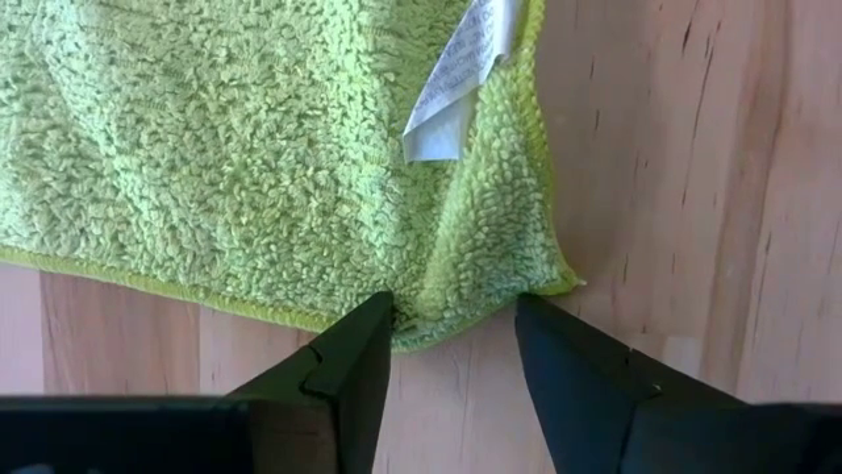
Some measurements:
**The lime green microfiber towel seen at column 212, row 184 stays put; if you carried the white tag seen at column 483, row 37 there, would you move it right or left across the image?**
left

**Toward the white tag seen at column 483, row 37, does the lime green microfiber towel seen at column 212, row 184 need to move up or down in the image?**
up

